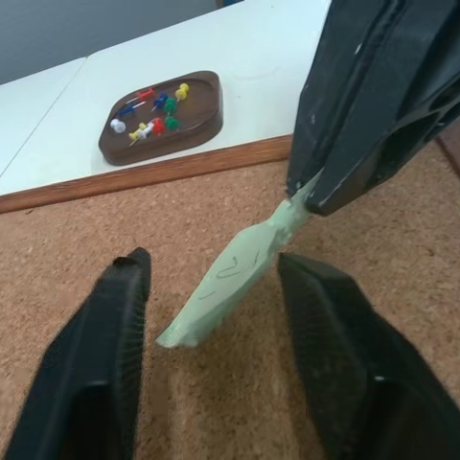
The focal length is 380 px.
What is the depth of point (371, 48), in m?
0.07
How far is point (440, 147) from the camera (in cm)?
15.5
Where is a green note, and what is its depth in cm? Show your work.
Position in the image: (236, 274)
Opposite edges: (227, 246), (260, 275)
Apparent size = √((260 - 227)² + (275 - 246)²) = 44 px
Actual size ≈ 1.3 cm
Distance = focal length × actual size / apparent size = 380 × 1.3 / 44 = 11.2 cm
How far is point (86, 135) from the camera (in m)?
0.31
